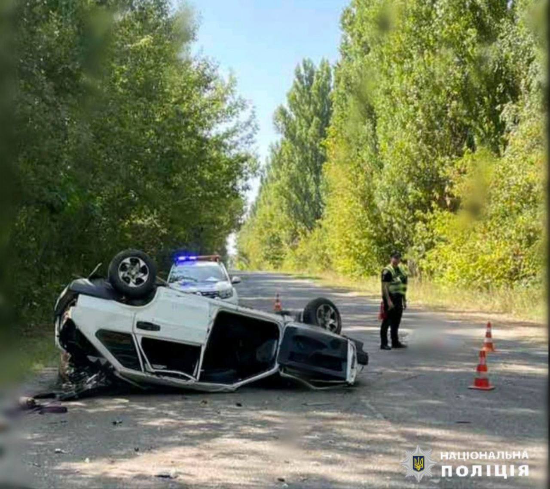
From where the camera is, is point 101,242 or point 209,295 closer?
point 209,295

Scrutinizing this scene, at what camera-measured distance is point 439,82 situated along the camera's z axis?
3039 centimetres

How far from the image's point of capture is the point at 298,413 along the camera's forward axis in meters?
8.49

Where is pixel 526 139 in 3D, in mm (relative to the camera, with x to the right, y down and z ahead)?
(6838, -2860, 21203)

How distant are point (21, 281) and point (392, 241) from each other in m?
27.1

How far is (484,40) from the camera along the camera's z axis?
28.5 meters

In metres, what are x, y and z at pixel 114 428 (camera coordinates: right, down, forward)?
(-1.63, 1.87, 7.91)

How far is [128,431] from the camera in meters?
7.73

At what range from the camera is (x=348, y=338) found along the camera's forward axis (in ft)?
33.1

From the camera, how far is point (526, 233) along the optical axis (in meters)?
24.5

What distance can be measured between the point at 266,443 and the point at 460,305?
815 inches

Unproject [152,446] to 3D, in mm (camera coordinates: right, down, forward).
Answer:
(-1121, 1844, 7117)

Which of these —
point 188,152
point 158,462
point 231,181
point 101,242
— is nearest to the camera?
point 158,462

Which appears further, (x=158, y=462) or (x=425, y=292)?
(x=425, y=292)

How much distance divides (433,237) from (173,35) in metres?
13.6

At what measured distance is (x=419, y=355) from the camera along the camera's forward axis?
13062 mm

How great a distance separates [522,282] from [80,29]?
16415mm

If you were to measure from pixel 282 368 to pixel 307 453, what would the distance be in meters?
2.98

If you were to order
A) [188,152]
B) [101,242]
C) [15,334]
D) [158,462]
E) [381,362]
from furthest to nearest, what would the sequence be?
[188,152] → [101,242] → [15,334] → [381,362] → [158,462]

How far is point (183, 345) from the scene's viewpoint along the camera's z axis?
31.4 ft

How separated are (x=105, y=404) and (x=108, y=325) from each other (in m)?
0.94

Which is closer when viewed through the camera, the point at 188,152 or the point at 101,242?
the point at 101,242

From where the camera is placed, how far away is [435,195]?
106ft
